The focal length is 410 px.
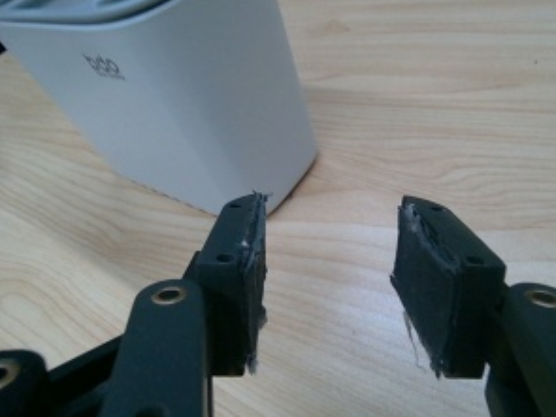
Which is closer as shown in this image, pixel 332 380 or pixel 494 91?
pixel 332 380

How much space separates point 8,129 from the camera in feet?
1.294

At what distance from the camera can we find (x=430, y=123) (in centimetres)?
22.2

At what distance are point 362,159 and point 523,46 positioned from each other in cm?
12.9

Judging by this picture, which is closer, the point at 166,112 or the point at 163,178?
the point at 166,112

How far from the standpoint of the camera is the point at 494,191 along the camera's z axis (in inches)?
7.06

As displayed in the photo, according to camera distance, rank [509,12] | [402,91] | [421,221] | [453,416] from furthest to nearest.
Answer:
[509,12], [402,91], [453,416], [421,221]

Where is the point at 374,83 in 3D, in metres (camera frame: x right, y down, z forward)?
(0.063, -0.080, 0.263)

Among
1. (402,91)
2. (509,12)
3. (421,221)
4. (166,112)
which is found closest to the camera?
(421,221)

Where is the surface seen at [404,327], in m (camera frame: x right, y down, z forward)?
(0.048, 0.045, 0.152)

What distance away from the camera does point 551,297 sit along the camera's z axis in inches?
2.68

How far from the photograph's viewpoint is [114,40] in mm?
141

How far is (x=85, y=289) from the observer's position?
0.220 meters

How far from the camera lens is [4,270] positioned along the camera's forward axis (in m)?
0.253

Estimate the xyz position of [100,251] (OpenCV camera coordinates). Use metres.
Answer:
(-0.100, 0.025, 0.237)

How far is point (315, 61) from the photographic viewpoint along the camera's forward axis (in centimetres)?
30.4

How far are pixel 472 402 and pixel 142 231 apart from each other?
0.606ft

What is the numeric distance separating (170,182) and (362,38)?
18.6 centimetres

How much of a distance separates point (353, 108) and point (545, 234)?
133 millimetres

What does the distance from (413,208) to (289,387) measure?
0.296 ft

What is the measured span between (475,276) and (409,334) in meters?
0.086

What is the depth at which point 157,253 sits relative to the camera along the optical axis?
0.724ft

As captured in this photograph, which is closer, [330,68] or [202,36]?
[202,36]
